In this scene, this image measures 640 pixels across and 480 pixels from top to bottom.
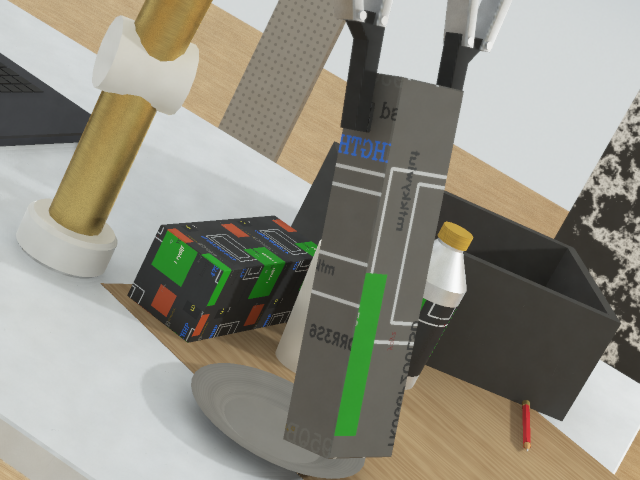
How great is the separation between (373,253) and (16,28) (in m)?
1.211

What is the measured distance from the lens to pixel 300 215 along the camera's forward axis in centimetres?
157.1

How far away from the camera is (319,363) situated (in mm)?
744

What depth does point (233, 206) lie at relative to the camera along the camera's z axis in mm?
1607

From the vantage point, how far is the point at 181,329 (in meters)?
1.237

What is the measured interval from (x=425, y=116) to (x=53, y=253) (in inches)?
22.65

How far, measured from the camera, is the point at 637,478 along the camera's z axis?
11.738 ft

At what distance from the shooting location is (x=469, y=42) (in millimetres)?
757

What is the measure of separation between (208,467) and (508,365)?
47.5cm

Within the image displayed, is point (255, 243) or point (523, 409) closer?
point (255, 243)

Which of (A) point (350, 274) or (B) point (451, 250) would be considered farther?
(B) point (451, 250)

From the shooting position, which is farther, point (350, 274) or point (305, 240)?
point (305, 240)

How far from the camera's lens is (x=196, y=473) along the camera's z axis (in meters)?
1.046

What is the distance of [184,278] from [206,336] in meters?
0.058

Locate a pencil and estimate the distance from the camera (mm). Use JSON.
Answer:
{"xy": [526, 425], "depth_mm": 1403}

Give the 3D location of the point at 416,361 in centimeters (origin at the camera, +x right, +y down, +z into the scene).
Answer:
(8.9, 11.2, 134.9)

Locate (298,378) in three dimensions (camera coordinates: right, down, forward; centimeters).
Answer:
(-1.1, 7.2, 75.4)

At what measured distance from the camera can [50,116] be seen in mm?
1555

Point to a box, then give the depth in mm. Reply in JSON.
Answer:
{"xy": [223, 275], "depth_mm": 1216}
